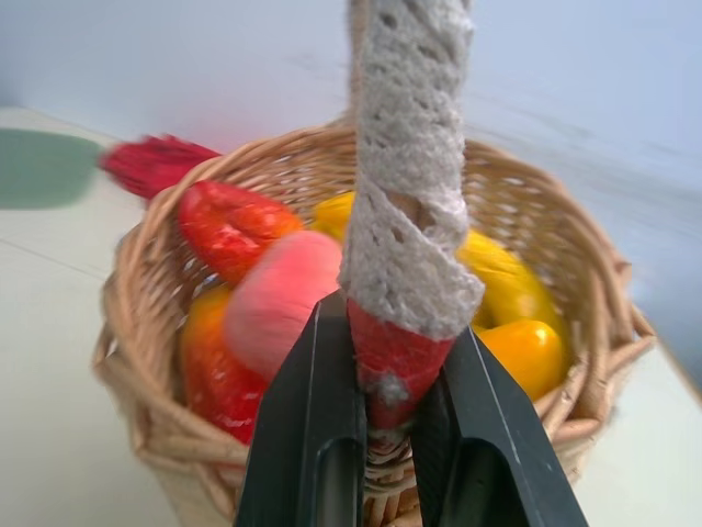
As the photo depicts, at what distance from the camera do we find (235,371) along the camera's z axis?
167 millimetres

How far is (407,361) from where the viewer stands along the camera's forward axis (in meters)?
0.061

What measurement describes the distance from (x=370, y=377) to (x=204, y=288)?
0.512 ft

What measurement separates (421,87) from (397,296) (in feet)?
0.094

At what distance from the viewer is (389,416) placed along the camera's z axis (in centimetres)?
6.7

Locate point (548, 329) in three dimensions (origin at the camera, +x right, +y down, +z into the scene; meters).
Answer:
(0.083, 0.028, 0.176)

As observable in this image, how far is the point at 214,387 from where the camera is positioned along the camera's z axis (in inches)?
6.49

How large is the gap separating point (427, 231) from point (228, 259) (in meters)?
0.156

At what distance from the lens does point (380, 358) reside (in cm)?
6.2

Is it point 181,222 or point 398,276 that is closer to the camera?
point 398,276

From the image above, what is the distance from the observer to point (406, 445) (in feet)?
0.243

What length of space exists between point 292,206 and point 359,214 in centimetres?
21.1

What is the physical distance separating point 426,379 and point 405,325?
0.011 meters

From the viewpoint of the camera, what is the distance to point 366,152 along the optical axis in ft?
0.203

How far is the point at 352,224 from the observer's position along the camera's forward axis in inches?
2.52

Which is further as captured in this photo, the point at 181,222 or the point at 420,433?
the point at 181,222

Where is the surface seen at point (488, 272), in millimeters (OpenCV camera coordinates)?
(73, 6, 221)

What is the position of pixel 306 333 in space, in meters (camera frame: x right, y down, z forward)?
(-0.006, 0.012, 0.073)

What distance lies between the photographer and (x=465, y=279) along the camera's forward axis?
5.8cm

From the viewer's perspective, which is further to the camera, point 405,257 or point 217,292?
point 217,292

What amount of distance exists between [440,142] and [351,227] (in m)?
0.017
